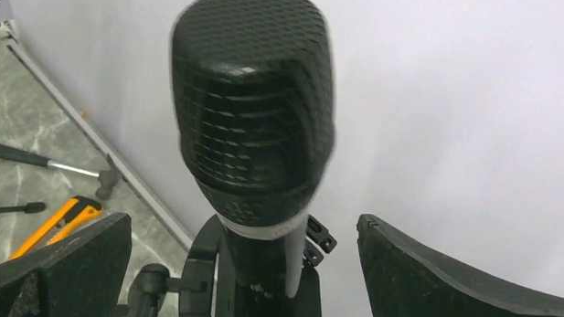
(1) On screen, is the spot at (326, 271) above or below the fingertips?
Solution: below
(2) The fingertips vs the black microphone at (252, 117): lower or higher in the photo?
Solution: lower
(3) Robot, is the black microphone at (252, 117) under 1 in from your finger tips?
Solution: no
